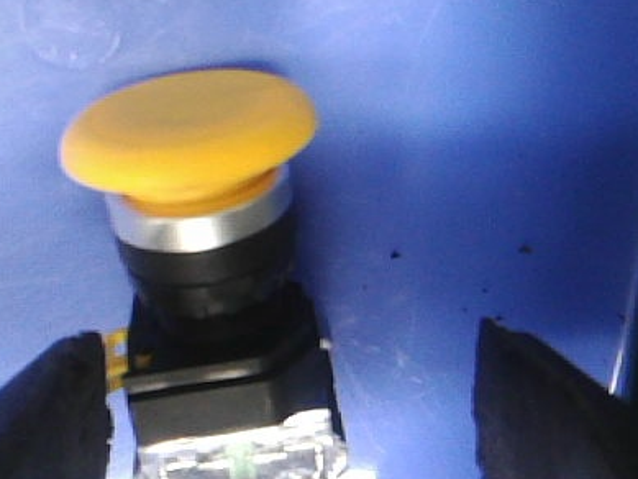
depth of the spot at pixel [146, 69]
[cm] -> 13.7 cm
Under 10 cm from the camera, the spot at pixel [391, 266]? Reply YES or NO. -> NO
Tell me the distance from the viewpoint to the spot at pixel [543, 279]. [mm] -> 157 mm
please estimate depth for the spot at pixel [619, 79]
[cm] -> 14.0 cm
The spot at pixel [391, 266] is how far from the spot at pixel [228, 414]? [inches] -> 1.7 in
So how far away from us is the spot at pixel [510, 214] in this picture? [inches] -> 5.9 in
